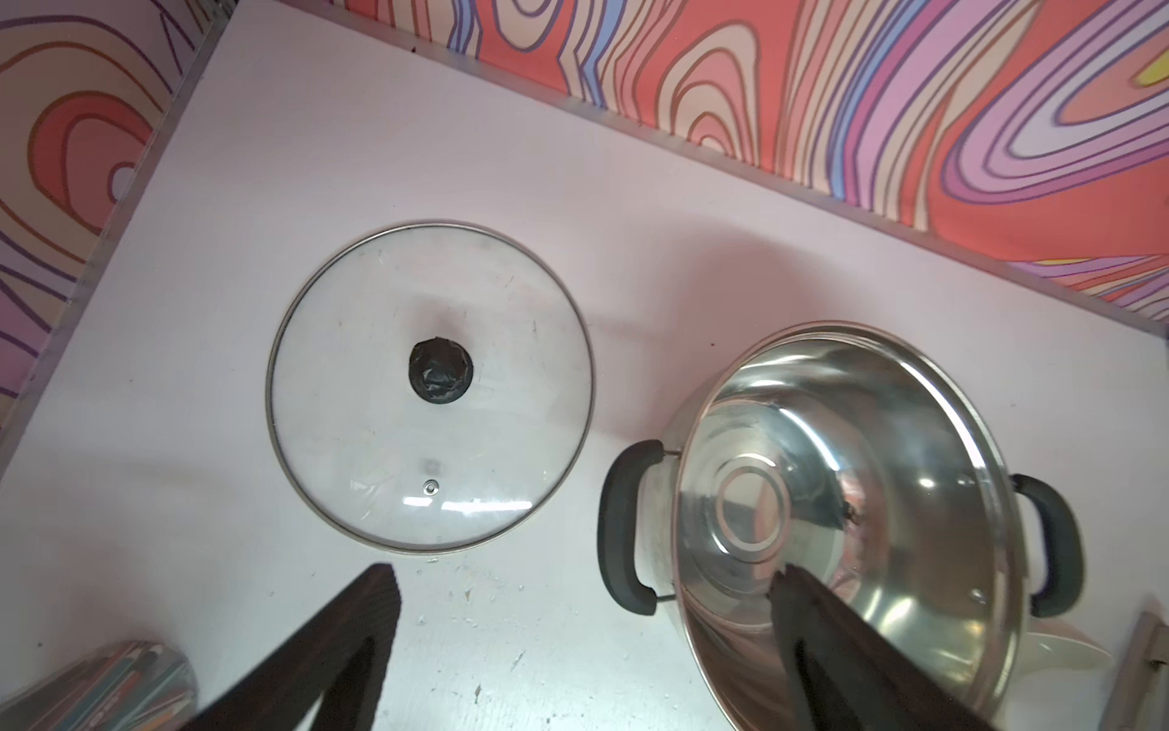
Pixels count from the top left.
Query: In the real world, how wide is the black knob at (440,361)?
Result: About 4.2 cm.
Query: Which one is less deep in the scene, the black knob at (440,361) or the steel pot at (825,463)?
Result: The black knob.
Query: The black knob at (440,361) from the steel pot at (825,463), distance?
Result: About 35.4 cm.
